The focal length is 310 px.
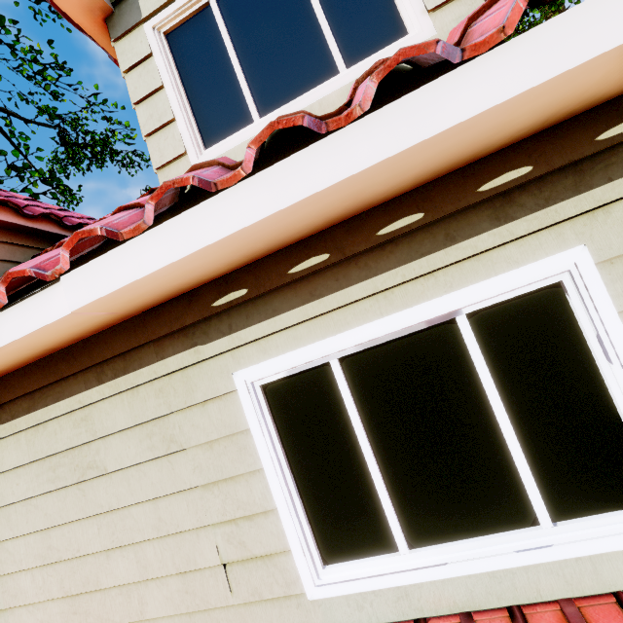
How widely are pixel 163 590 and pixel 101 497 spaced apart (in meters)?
0.74

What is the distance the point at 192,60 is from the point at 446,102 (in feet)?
5.96

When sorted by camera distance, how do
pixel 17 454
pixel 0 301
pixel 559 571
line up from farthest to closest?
pixel 17 454 > pixel 0 301 > pixel 559 571

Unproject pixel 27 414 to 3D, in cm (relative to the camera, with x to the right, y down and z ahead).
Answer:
(-217, 78, 238)

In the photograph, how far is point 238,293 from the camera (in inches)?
76.7

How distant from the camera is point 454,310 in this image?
65.1 inches

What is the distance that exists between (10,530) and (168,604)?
1453mm

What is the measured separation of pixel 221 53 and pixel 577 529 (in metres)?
3.39

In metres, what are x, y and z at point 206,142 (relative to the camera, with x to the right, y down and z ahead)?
(-0.69, -1.12, 2.06)

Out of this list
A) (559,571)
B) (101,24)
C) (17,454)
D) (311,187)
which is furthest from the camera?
(17,454)

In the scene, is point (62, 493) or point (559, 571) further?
point (62, 493)

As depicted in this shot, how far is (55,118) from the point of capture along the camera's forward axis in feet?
47.5

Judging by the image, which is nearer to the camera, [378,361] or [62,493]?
[378,361]

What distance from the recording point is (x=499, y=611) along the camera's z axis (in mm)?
1562

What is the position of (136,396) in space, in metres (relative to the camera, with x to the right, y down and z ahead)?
(-1.20, 0.59, 2.14)

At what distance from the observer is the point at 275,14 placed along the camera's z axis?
195 cm

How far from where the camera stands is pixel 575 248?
151 cm

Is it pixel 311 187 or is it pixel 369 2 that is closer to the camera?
pixel 311 187

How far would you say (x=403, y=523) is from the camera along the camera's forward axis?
1760 millimetres

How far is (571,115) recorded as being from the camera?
150cm

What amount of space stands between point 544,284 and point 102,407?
9.37ft

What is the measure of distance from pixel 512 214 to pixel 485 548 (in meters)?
1.73

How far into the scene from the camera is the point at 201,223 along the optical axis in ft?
4.79
